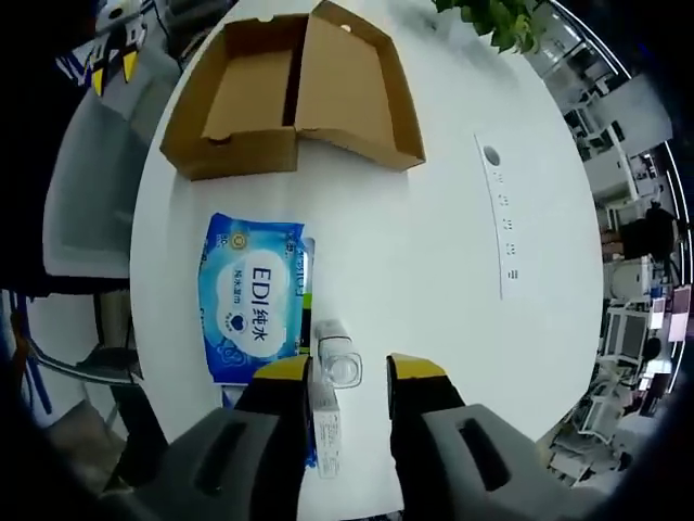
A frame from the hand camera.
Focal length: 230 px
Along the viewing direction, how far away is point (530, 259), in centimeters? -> 31.5cm or so.
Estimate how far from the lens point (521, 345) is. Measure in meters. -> About 0.296m from the camera.
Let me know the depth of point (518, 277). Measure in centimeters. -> I'd say 30.7cm.
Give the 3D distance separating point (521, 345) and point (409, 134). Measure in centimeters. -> Roughly 39.4cm in a straight line.
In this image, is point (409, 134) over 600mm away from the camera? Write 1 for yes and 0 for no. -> 0
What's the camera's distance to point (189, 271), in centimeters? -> 23.8cm from the camera.
